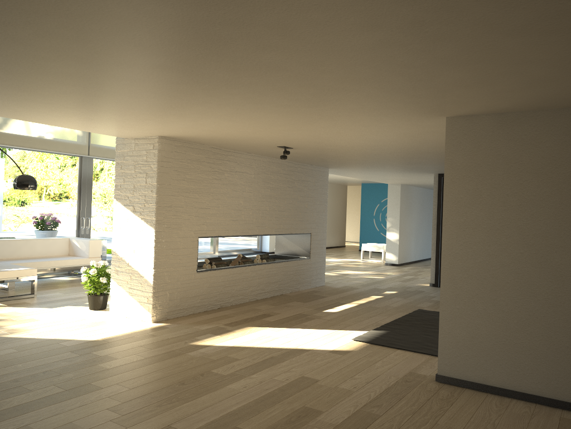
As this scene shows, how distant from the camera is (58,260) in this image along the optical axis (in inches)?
289

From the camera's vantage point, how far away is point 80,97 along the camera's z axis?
3.44 m

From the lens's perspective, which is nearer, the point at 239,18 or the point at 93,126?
the point at 239,18

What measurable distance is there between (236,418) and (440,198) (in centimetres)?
649

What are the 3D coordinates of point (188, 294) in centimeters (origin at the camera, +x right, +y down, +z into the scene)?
(-110, 97, 558)

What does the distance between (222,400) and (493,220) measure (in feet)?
7.19

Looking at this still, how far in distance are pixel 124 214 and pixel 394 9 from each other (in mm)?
4317

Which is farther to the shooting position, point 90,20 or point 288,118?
point 288,118

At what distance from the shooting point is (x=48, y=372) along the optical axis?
3.55m

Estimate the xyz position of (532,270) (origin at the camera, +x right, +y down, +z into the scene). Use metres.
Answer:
(1.66, 0.41, 3.31)

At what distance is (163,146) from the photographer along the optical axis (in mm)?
5213

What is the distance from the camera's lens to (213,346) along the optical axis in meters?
4.38

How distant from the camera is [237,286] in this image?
6336 millimetres

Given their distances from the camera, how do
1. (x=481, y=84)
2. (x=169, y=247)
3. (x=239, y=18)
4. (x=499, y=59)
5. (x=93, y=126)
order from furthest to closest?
(x=169, y=247) > (x=93, y=126) > (x=481, y=84) > (x=499, y=59) > (x=239, y=18)

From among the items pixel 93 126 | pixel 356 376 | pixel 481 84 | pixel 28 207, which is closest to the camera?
pixel 481 84

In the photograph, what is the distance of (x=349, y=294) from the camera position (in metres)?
7.41

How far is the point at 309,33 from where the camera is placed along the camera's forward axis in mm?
2044

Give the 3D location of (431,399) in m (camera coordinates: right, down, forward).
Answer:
(0.98, 1.27, 3.30)

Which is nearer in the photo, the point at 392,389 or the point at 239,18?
the point at 239,18

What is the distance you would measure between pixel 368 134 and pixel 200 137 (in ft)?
5.81

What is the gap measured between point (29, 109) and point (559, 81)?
3.75m

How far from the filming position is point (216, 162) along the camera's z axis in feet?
19.5

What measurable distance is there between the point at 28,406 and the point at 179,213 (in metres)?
2.76
